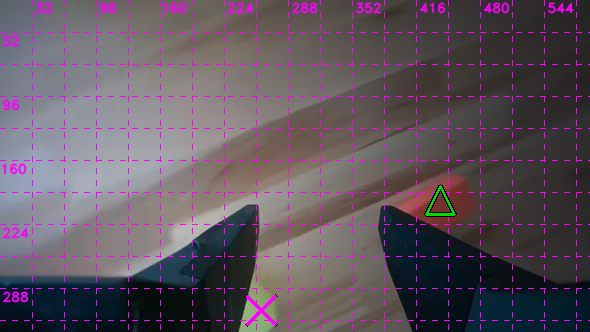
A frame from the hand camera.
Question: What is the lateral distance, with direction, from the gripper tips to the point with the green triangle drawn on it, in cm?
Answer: 9.8 right

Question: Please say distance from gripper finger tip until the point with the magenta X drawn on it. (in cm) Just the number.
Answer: 15.1

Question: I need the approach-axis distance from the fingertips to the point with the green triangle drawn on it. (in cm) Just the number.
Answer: 10.7

